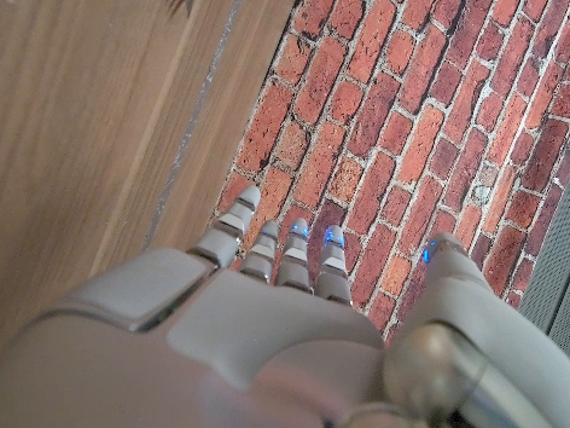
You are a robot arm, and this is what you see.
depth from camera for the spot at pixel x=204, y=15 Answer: 268 millimetres
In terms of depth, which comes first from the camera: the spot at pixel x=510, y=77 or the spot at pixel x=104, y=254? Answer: The spot at pixel x=104, y=254
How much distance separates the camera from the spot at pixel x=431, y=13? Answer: 592 millimetres
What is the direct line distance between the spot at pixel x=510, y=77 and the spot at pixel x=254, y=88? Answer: 632 millimetres
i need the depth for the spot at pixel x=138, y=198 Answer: 283 millimetres
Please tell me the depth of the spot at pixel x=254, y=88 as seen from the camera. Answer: 532 millimetres
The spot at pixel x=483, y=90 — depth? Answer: 608 millimetres
